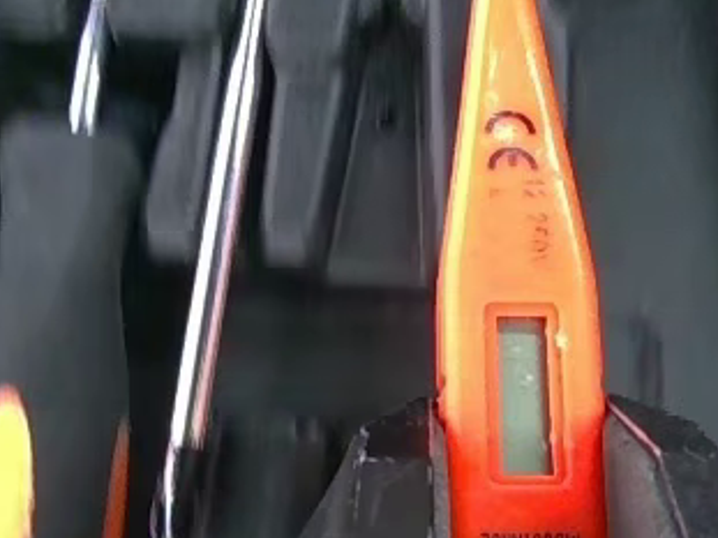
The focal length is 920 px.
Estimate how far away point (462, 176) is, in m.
0.097
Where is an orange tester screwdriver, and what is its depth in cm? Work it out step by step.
Position in the image: (525, 426)
Edges: (440, 361), (601, 356)
Span in pixels = √((601 - 440)² + (361 - 356)²) = 161 px
Physical span ≈ 1.6 cm
Distance = focal length · physical span / span in pixels = 920 · 1.6 / 161 = 9.1 cm
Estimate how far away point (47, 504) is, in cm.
10.4
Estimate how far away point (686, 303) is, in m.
0.131
